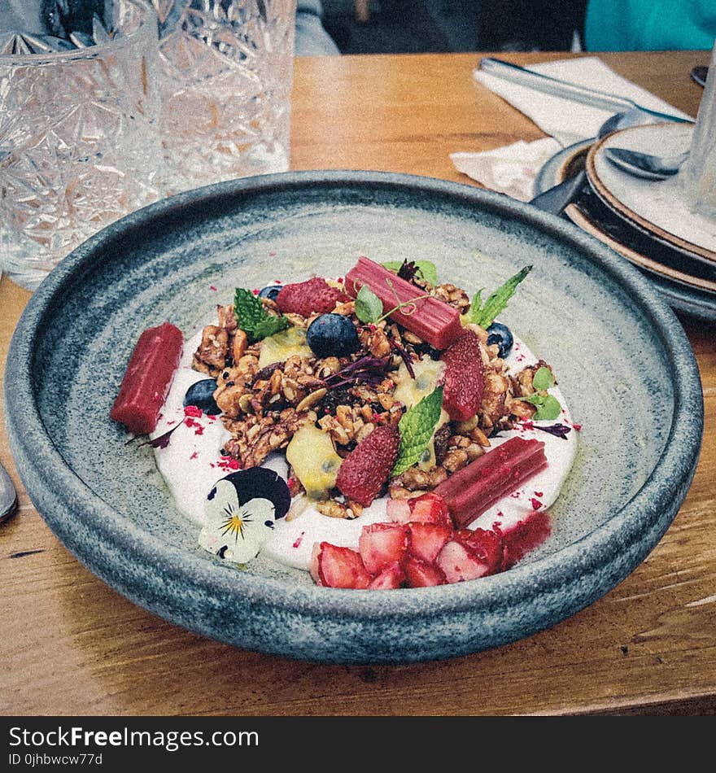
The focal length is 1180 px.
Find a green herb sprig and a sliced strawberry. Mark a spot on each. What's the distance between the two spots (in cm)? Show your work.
Green herb sprig: at (417, 430), depth ≈ 42.3 cm
Sliced strawberry: at (463, 377), depth ≈ 44.1 cm
Offset in the image plane ≈ 2.6 cm
Depth offset = 44.1 − 42.3 = 1.8 cm
Straight-line distance = √(offset in the image plane² + depth offset²) = √(2.6² + 1.8²) = 3.2 cm
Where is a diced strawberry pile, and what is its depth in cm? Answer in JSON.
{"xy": [425, 549], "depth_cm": 38.9}
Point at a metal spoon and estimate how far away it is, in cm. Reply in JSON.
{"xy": [645, 163], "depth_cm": 56.4}
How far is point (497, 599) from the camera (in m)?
0.345
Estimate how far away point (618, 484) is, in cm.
42.4
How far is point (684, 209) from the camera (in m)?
0.547
